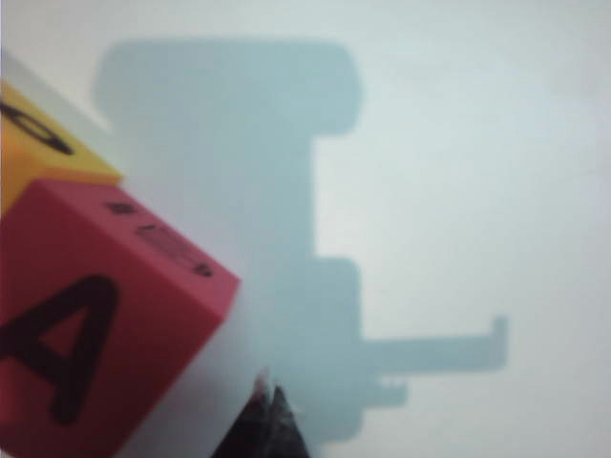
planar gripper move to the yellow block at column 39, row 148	5.3 cm left, 4.5 cm up
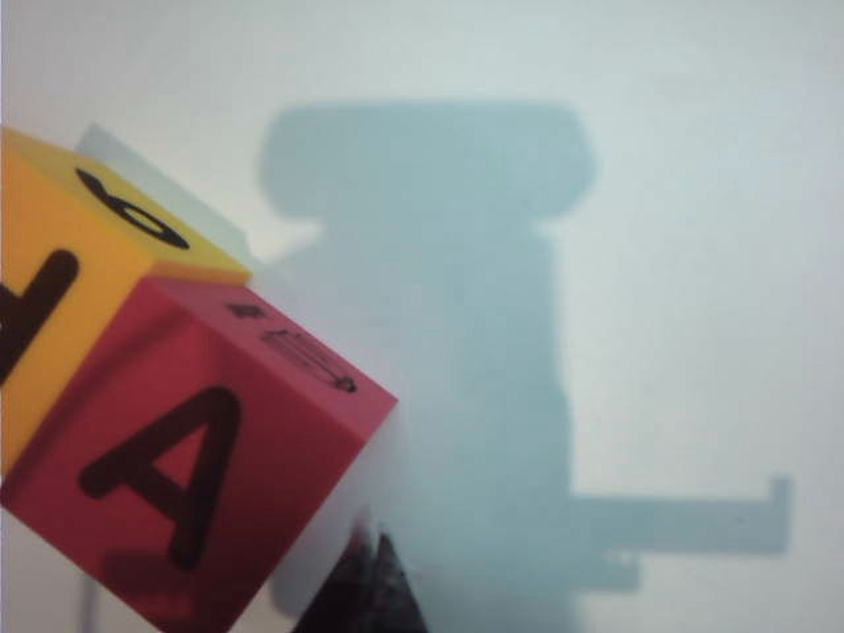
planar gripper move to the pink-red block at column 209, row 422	3.0 cm left, 1.0 cm up
